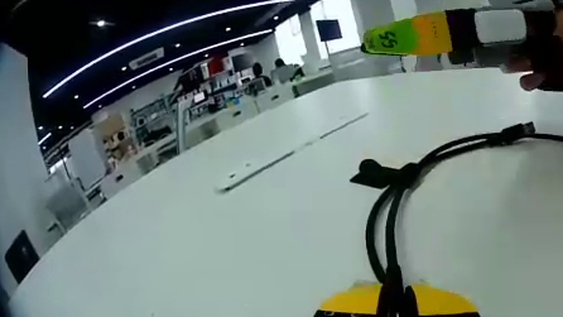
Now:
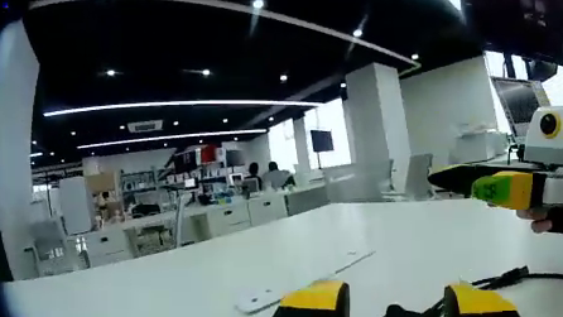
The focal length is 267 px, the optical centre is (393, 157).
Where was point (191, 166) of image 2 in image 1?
[198, 81]
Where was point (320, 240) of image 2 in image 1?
[313, 113]
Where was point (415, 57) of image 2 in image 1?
out of view
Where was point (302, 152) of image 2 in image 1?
[310, 44]
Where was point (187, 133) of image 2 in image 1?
[190, 51]
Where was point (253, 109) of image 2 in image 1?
[255, 12]
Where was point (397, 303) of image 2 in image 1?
[372, 158]
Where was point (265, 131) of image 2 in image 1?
[272, 31]
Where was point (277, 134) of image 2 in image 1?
[284, 32]
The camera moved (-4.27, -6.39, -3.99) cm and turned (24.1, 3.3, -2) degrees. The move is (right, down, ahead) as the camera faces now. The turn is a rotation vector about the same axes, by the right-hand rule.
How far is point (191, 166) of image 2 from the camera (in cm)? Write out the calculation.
Same point in image 1: (198, 81)
Lens distortion: too large to triangulate
Depth ≈ 360.4 cm
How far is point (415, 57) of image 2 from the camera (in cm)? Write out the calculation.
Same point in image 1: out of view, so can't triangulate
Depth ≈ 461.2 cm
